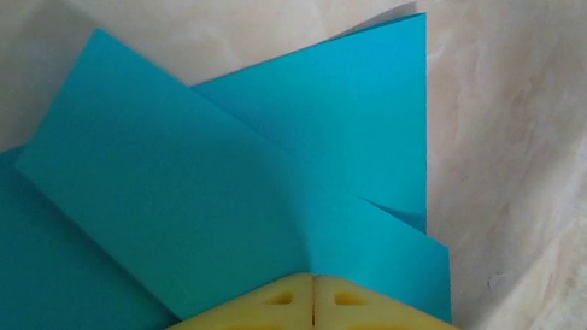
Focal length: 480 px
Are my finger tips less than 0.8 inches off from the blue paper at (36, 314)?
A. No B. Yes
A
